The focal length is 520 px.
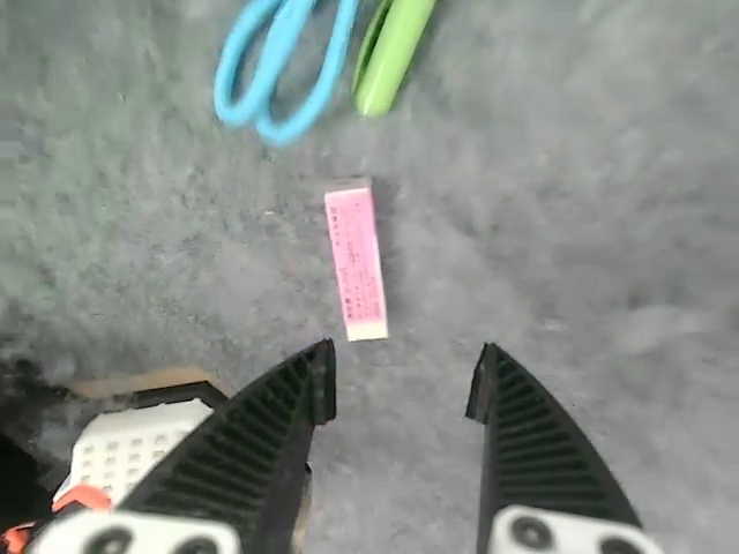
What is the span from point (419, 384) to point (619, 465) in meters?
0.103

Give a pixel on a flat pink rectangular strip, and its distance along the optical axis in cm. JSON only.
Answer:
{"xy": [356, 263], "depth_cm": 18.5}

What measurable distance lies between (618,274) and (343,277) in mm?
105

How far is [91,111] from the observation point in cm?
17.8

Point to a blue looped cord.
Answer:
(278,67)

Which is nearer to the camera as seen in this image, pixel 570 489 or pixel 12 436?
pixel 570 489

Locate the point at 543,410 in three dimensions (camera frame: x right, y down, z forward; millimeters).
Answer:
(33, 27, 105)

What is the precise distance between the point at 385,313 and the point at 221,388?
0.282 feet

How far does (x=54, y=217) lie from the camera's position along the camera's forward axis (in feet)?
0.638

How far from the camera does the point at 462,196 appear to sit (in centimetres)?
18.8

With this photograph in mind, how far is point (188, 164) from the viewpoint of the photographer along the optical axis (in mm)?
185

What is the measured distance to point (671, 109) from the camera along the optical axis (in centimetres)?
17.5

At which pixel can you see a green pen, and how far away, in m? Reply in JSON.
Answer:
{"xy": [393, 47], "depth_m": 0.158}

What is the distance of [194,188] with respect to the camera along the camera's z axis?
0.188 metres

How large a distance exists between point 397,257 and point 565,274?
0.065 meters

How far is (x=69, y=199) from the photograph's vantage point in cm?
19.1

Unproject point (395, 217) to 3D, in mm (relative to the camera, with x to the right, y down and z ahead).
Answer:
(5, -22, 192)

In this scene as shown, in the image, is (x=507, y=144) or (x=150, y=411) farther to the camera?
(x=150, y=411)

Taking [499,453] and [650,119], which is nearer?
[499,453]

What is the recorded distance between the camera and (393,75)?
16.2 centimetres
